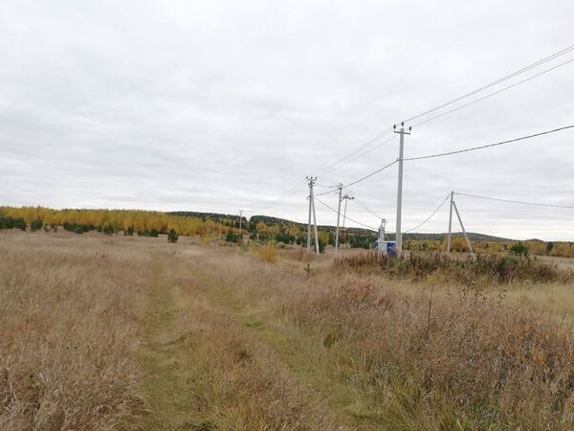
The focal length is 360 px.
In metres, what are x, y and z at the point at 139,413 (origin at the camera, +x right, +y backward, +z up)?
(-1.70, -4.14, -2.27)

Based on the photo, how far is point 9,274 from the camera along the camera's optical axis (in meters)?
9.09

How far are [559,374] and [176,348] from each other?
5.83 m

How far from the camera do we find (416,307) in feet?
25.5

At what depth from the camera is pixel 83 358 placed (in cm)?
452

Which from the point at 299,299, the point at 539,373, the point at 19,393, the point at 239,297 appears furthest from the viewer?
the point at 239,297

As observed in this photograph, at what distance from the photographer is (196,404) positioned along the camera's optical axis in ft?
14.2

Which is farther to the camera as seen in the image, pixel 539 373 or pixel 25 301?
pixel 25 301

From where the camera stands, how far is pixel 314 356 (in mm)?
6250

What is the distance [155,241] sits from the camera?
71153mm

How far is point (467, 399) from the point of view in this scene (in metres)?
4.18

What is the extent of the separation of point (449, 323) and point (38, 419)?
5.56m

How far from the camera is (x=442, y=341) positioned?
531cm

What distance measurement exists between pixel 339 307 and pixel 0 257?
12.0 meters

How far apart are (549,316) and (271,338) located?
5.83m

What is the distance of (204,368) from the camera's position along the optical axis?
5.30 metres

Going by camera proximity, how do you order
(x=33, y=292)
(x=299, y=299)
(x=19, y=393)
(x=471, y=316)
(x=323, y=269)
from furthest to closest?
(x=323, y=269) → (x=299, y=299) → (x=33, y=292) → (x=471, y=316) → (x=19, y=393)

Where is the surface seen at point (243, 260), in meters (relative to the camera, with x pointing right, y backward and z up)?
(-3.00, -24.88, -3.08)

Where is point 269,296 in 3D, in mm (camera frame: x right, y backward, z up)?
(-551, -11225, -2517)

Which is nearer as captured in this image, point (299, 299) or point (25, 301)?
point (25, 301)

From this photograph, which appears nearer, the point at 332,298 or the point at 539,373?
the point at 539,373

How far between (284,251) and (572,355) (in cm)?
3483

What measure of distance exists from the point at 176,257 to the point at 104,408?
2976 centimetres
